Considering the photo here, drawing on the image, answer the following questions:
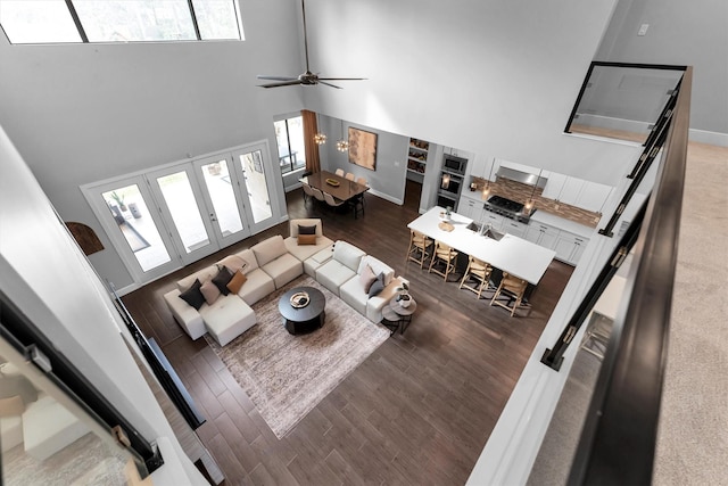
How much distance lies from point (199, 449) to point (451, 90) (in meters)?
5.88

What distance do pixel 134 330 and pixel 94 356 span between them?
3396 millimetres

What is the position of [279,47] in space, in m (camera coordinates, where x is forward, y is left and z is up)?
(6.34, 1.72, 3.96)

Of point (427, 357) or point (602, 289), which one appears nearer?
point (602, 289)

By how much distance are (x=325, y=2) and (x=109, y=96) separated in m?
4.09

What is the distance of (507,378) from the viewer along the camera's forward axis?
4.75 meters

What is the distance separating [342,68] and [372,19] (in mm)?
1086

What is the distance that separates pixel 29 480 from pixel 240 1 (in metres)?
6.93

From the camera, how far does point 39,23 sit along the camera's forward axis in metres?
4.15

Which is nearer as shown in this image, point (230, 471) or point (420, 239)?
point (230, 471)

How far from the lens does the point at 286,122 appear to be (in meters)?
8.89

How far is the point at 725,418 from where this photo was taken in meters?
1.00

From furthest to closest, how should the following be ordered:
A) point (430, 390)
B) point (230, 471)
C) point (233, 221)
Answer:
point (233, 221) → point (430, 390) → point (230, 471)

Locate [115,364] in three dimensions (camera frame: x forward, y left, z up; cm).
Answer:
(124, 99, -48)

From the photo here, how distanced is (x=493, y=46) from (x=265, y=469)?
249 inches

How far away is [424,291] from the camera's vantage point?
247 inches

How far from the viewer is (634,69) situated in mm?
3621

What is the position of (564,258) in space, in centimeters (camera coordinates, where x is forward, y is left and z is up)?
(698, -448, -36)

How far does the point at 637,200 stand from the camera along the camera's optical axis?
2703mm

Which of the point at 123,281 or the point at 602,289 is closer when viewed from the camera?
the point at 602,289

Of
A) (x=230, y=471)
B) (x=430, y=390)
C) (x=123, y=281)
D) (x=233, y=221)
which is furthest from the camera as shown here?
(x=233, y=221)

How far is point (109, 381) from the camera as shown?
983 mm

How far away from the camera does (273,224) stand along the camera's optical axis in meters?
8.06
